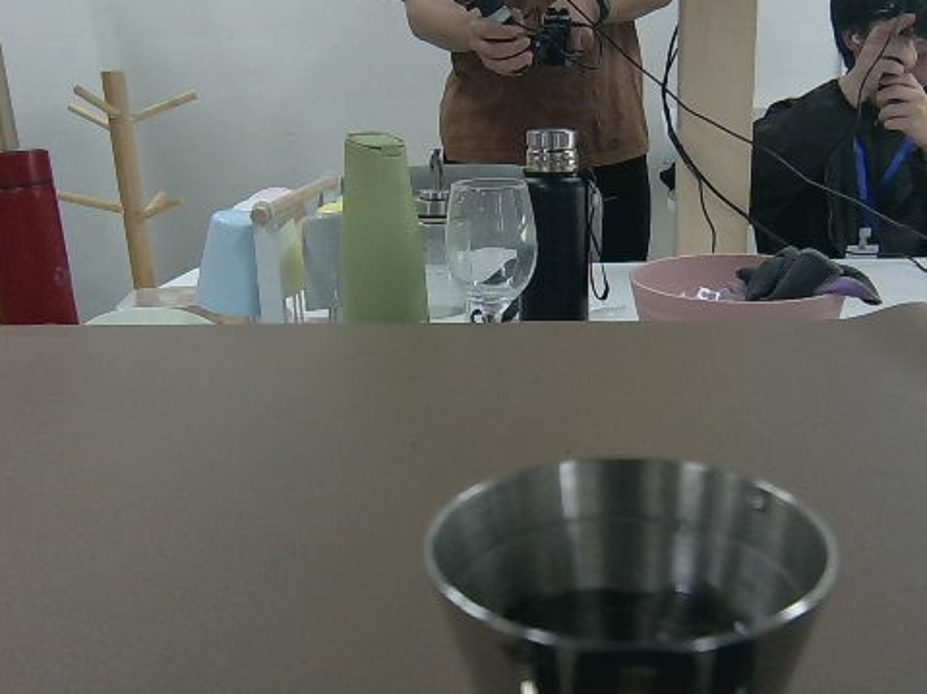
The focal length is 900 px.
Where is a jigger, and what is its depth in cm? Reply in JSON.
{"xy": [631, 598], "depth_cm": 20.4}
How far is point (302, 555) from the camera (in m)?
0.355
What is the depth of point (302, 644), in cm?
30.1
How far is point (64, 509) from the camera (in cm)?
39.6
